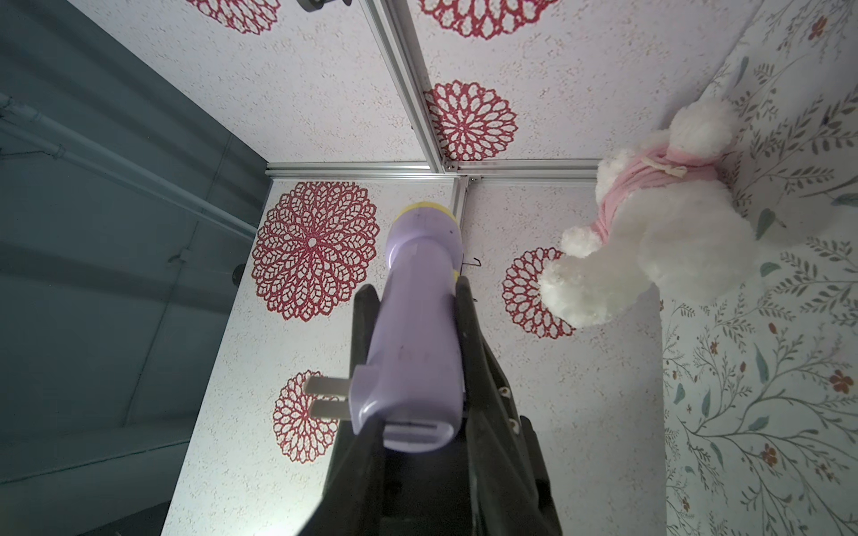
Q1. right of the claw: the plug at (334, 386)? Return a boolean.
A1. false

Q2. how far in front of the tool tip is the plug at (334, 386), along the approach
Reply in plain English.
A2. The plug at (334, 386) lies ahead of the gripper tips, along the gripper axis, by 13 mm.

